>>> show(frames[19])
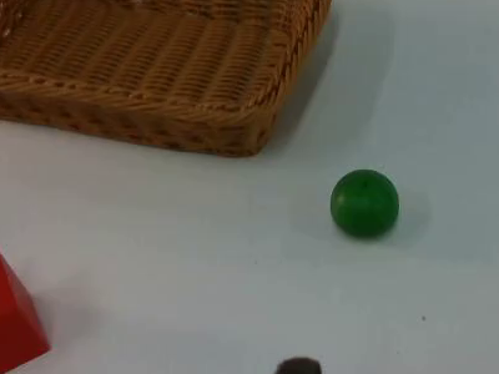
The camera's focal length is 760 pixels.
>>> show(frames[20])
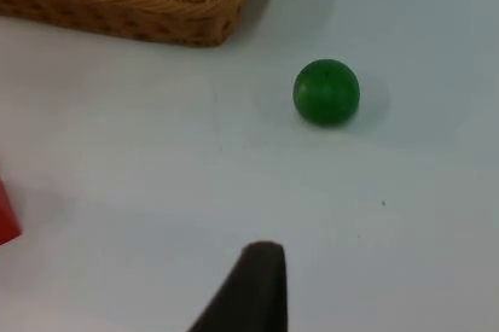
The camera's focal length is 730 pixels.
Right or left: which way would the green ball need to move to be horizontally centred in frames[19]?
Left
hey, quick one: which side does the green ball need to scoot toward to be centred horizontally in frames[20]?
Left
